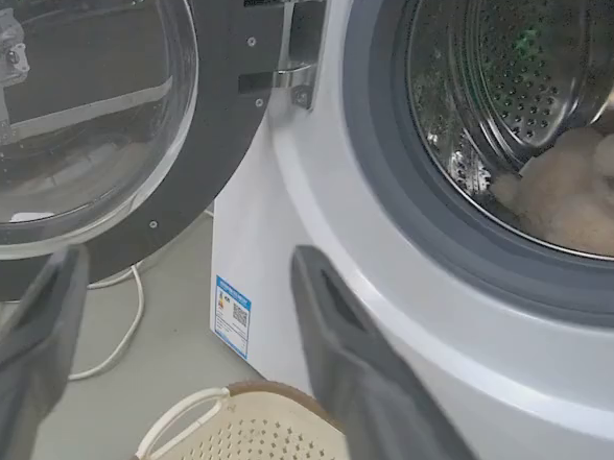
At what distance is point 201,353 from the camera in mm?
760

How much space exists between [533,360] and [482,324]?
0.143ft

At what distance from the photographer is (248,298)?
0.66 metres

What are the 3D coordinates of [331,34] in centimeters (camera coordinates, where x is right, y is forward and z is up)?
(2.0, 46.9, 17.2)

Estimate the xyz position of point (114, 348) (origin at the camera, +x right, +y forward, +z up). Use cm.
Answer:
(-28.9, 73.6, -18.3)

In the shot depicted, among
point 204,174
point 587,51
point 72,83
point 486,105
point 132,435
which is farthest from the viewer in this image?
point 486,105

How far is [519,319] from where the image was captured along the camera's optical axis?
1.483 feet

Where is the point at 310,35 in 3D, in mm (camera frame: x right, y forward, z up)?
(2, 471, 174)

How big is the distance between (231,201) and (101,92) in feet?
0.95

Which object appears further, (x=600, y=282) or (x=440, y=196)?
(x=440, y=196)

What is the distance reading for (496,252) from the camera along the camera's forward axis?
47.1 cm

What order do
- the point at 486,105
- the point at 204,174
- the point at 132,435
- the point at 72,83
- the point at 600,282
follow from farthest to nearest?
the point at 486,105 > the point at 132,435 > the point at 204,174 > the point at 600,282 > the point at 72,83

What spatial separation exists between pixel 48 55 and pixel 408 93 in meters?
0.32

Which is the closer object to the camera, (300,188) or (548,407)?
(548,407)

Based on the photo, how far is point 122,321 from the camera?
0.79 meters

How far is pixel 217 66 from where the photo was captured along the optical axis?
0.43 metres

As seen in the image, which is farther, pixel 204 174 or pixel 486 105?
pixel 486 105

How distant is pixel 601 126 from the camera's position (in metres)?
0.73

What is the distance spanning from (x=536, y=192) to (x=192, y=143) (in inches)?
15.75

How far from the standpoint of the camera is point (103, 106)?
0.34 m

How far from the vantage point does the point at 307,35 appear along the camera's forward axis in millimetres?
471

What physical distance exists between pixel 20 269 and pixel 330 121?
1.058ft

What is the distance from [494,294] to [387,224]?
10.5 centimetres
